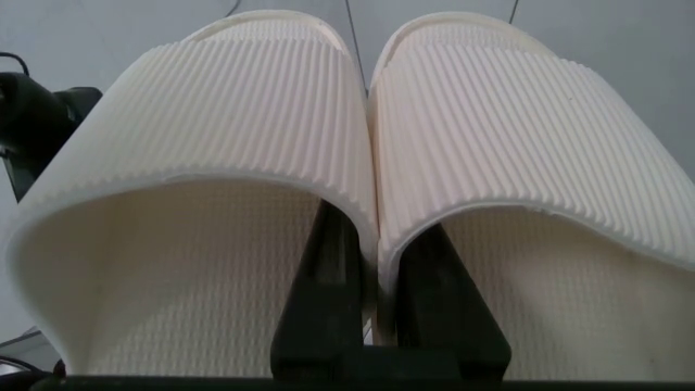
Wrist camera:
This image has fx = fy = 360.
From where the picture was taken, the spot at pixel column 224, row 229 is about 14.4 cm away.
The spot at pixel column 232, row 264 is at a depth of 13.9 cm.
From the camera's viewpoint, the closer of the spot at pixel column 572, row 48 and the spot at pixel column 222, row 273 is the spot at pixel column 222, row 273.
